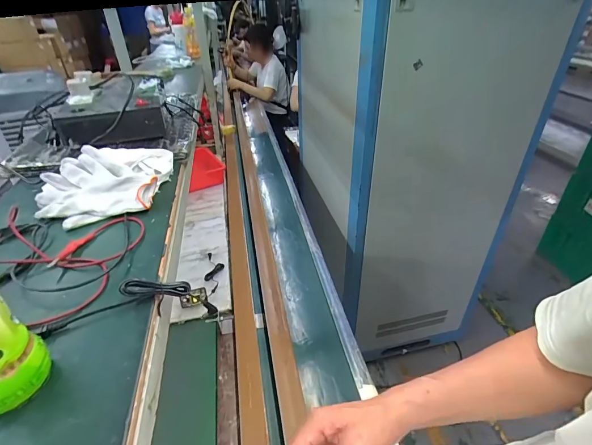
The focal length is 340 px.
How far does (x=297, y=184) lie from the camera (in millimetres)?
1706

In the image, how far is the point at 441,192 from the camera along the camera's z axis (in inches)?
50.22

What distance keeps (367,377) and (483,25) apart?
879mm

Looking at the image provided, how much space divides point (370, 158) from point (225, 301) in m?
0.653

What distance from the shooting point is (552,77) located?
1.050 m

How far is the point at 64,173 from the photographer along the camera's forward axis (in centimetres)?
57.3

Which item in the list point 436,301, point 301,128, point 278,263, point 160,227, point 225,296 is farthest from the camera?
point 301,128

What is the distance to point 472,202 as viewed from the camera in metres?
1.328

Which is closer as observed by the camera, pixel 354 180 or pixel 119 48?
pixel 354 180

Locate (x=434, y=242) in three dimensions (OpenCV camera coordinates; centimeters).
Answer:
(56.7, 8.0, 138.5)

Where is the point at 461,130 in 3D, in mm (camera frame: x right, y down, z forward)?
(532, -294, 1082)

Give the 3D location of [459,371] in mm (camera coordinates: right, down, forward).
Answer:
(191, 174, 395)

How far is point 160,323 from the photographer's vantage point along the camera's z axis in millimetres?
386

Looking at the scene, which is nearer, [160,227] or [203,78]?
[160,227]

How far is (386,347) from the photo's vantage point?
165.2 cm

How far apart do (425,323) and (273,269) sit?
36.68 inches

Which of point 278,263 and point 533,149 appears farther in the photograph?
point 533,149

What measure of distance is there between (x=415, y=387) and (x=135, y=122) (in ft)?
2.320

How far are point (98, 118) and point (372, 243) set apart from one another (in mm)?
949

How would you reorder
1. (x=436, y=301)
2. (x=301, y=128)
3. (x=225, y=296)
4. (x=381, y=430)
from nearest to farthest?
(x=381, y=430), (x=225, y=296), (x=436, y=301), (x=301, y=128)

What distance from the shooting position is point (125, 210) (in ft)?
1.721

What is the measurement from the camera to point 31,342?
293 millimetres

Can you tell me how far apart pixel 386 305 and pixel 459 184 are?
583 mm
